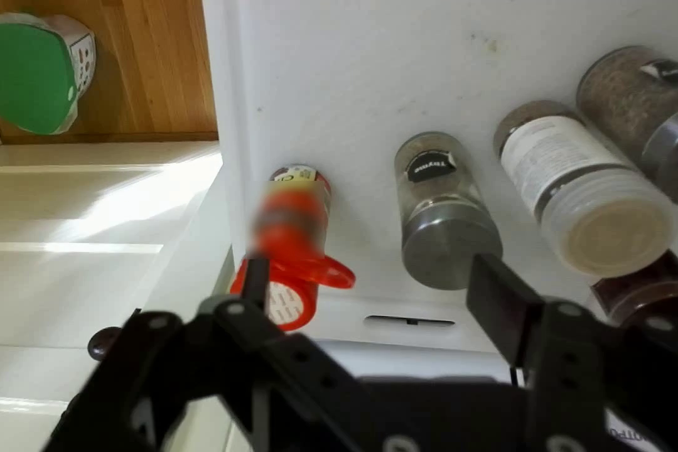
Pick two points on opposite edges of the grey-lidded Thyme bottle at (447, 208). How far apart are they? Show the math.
Actual size ≈ 4.1 cm
Endpoints: (400, 227), (481, 195)
Size in the image = √((481 - 400)² + (227 - 195)²) = 87 px
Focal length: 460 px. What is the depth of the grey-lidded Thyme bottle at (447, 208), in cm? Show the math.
Depth = focal length · actual size / size in the image = 460 · 4.1 / 87 = 21.7 cm
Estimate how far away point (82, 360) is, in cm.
70.0
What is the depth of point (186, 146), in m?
1.346
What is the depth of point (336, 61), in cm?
26.2
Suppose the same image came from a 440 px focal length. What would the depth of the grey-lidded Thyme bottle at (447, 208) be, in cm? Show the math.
Depth = focal length · actual size / size in the image = 440 · 4.1 / 87 = 20.7 cm
